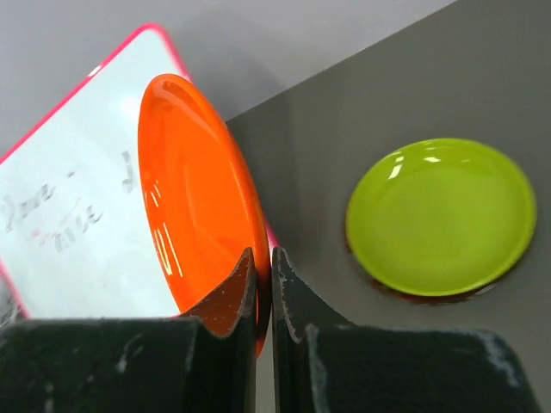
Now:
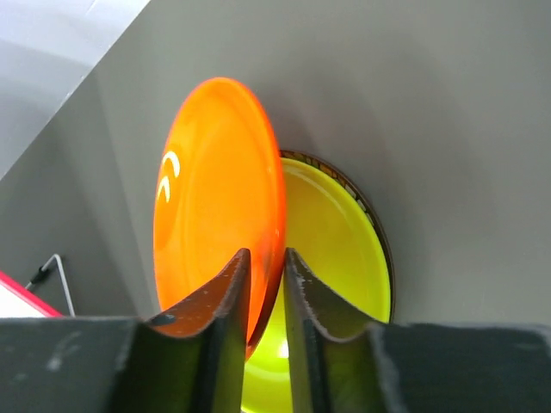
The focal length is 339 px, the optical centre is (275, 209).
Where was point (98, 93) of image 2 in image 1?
[288, 104]
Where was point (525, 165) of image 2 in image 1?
out of view
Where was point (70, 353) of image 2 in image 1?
on the gripper
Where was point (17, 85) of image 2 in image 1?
[236, 86]
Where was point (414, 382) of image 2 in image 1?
on the gripper
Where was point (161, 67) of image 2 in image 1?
[351, 94]
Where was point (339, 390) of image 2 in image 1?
on the gripper
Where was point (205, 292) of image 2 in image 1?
on the gripper
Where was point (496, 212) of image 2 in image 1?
out of view
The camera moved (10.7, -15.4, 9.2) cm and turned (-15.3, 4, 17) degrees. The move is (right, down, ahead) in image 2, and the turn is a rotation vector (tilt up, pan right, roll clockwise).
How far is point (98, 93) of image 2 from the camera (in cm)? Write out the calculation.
In image 1: (288, 104)
Lens distortion: small
With the camera's turn undone = (288, 104) rotated by (15.3, -4, -17) degrees = (215, -2)
Parallax in x = 215 - 98 = 117 px
Pixels from centre = 215 - 275 = -60 px
Depth = (focal length * move right - pixels from centre * move ahead) / parallax = (339 * 10.7 - (-60) * 9.2) / 117 = (3627.3 - (-552)) / 117 = 4179.3 / 117 = 35.7 cm
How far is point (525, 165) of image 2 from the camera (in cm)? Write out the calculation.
In image 1: out of view, so can't triangulate
Estimated depth ≈ 15.1 cm
